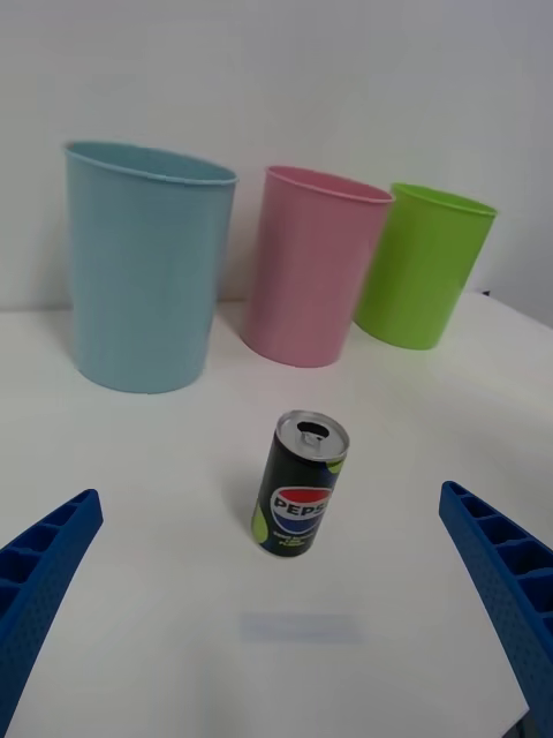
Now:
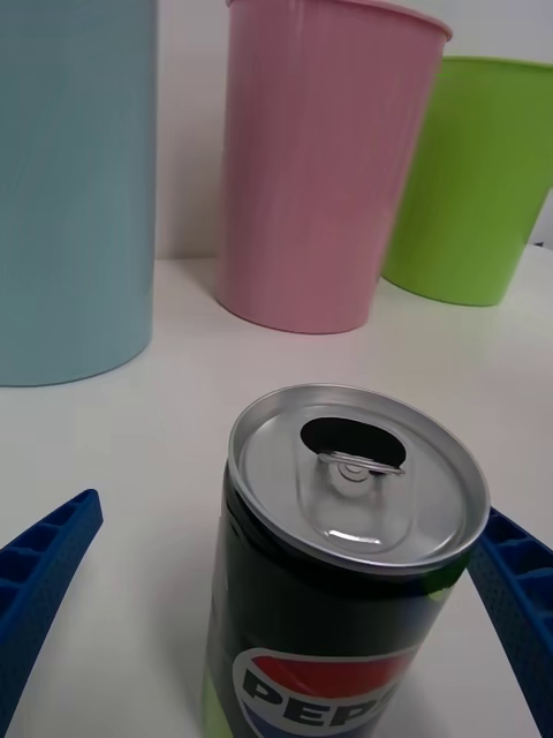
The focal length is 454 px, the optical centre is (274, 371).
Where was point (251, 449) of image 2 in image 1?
[282, 429]
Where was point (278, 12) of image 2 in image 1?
[295, 192]
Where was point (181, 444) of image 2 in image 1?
[231, 430]
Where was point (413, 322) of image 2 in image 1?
[370, 360]
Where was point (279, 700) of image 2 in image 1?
[285, 505]
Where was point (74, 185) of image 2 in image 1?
[186, 294]
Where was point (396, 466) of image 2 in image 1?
[325, 437]
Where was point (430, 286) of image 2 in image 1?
[386, 334]
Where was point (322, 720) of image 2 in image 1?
[298, 512]
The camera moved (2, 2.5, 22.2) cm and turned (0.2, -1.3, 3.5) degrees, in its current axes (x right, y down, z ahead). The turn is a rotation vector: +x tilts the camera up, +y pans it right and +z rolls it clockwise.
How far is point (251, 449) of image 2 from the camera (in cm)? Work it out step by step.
In image 1: (282, 429)
Lens distortion: small
Corrected for the turn = (282, 429) rotated by (-0.2, 1.3, -3.5) degrees = (296, 430)
Parallax in x = 296 - 251 = 45 px
Pixels from centre = 296 - 274 = 22 px
Depth = (focal length · move right - pixels from centre · move ahead) / parallax = (454 · 2 - 22 · 22.2) / 45 = (908 - 488.4) / 45 = 419.6 / 45 = 9.3 cm
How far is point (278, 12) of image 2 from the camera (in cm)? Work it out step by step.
In image 1: (295, 192)
Lens distortion: small
Corrected for the turn = (295, 192) rotated by (-0.2, 1.3, -3.5) degrees = (294, 192)
Parallax in y = 192 - 12 = 180 px
Pixels from centre = 192 - 371 = -179 px
Depth = (focal length · move down - pixels from centre · move ahead) / parallax = (454 · 2.5 - (-179) · 22.2) / 180 = (1135 - (-3973.8)) / 180 = 5108.8 / 180 = 28.4 cm
